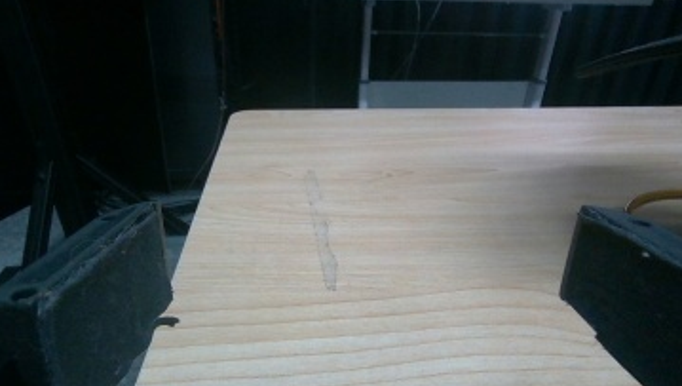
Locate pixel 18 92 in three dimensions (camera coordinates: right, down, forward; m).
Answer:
(-0.839, -0.262, 1.041)

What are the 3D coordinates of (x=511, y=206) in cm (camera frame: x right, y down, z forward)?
(12.0, 1.0, 29.5)

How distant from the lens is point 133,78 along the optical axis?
48.52 inches

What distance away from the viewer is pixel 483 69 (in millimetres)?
1888

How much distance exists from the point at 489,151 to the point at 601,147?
0.116m

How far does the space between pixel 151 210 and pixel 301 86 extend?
1.799m

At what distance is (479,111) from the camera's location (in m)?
0.521

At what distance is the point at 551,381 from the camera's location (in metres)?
0.163

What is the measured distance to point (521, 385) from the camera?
16.1 centimetres

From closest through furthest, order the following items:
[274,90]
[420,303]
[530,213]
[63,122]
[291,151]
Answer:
[420,303] → [530,213] → [291,151] → [63,122] → [274,90]

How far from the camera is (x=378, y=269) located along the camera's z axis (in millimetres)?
226

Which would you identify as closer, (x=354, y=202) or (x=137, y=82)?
(x=354, y=202)

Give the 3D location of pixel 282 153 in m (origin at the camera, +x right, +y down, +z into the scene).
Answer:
(-0.054, -0.036, 0.377)

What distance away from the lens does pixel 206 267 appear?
22.2 centimetres

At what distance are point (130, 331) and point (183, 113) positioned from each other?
1.453 meters

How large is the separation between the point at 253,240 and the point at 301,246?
0.097ft

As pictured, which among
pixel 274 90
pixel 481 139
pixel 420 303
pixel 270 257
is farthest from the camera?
pixel 274 90

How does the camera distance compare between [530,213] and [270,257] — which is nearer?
[270,257]

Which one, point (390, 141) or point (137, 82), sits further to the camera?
point (137, 82)

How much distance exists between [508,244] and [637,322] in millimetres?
187

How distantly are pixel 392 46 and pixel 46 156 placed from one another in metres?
1.357

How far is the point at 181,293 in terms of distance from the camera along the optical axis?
20.3cm

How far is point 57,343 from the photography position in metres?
0.059
